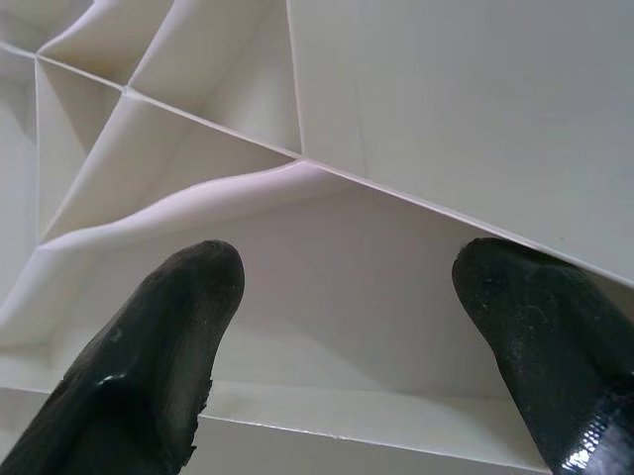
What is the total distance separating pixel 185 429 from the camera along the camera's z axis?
0.231ft

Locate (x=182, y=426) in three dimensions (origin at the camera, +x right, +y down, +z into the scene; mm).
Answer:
(-24, 32, 69)

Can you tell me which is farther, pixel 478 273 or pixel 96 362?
pixel 478 273

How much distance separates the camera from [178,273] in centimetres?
7.4

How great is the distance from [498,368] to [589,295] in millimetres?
27

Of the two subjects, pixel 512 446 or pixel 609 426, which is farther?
pixel 512 446

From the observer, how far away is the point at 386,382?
0.11 m

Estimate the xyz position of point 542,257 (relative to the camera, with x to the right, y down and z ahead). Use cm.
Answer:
(4.0, 0.3, 7.4)

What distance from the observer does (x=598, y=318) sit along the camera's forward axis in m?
0.06

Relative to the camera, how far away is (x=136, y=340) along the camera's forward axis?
0.06 m

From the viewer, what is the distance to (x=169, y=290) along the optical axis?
0.07m

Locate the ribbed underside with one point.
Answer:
(447, 119)

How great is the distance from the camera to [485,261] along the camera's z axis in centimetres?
8.5

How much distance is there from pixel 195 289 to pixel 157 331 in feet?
0.05

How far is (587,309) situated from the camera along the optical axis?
6.1 centimetres
